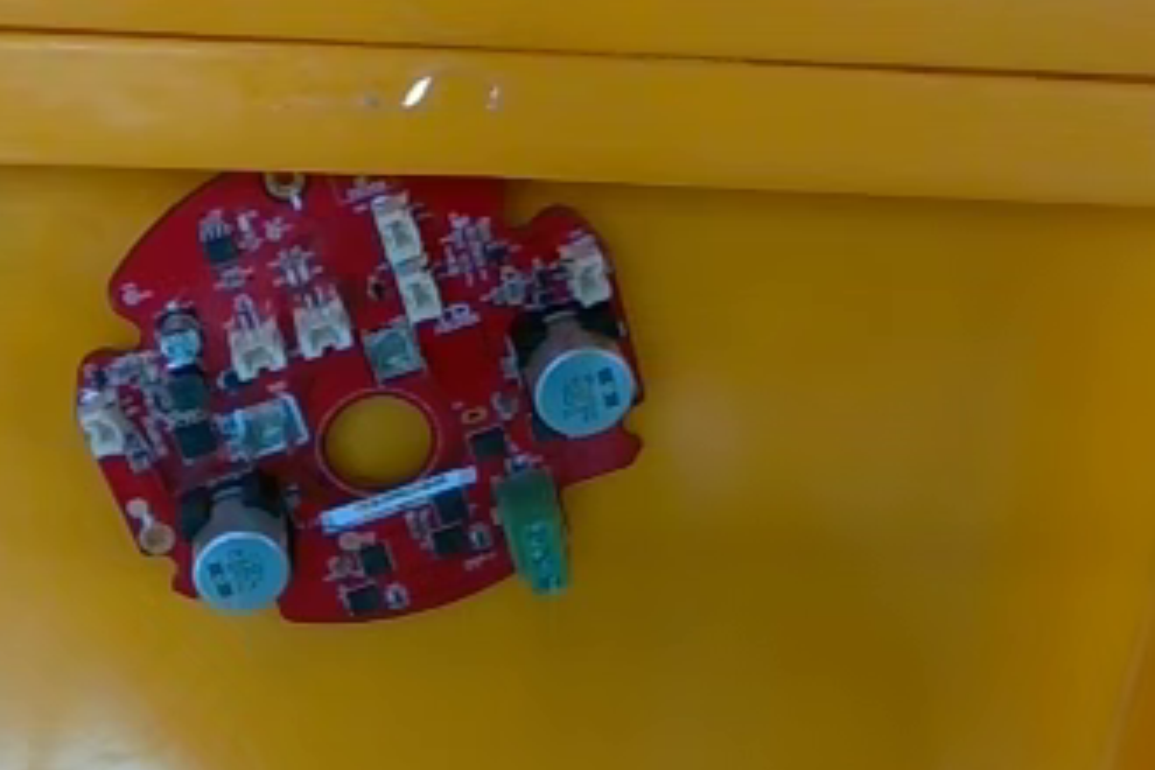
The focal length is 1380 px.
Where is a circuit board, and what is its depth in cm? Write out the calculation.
Location: (246, 327)
Opposite edges: (78, 391), (627, 406)
Apparent size = √((627 − 78)² + (406 − 391)²) = 549 px
Physical size ≈ 8.8 cm
Depth = focal length × physical size ÷ apparent size = 1380 × 8.8 ÷ 549 = 22.1 cm
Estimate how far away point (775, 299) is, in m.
0.24
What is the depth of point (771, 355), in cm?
24.3
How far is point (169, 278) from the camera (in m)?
0.22
